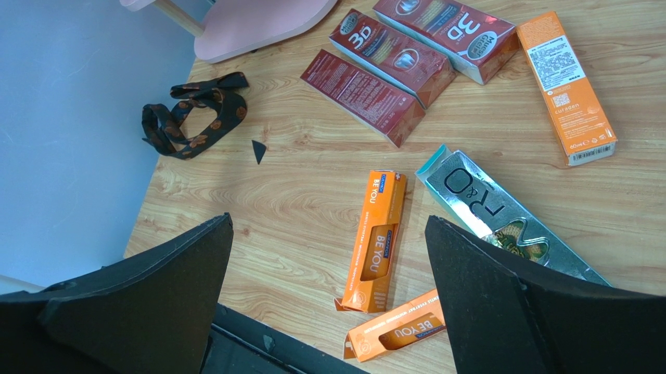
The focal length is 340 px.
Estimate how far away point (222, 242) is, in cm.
13.8
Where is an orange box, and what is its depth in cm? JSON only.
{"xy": [581, 126], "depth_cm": 29.6}
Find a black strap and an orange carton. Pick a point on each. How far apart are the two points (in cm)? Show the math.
Black strap: pixel (209, 94), depth ≈ 62.6 cm
Orange carton: pixel (368, 278), depth ≈ 36.7 cm
Gap across the image ≈ 38.2 cm
Depth gap = 62.6 - 36.7 = 25.9 cm
Straight-line distance = sqrt(gap across the image^2 + depth gap^2) = sqrt(38.2^2 + 25.9^2) = 46.2 cm
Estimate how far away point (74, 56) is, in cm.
66.1
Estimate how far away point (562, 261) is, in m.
0.270
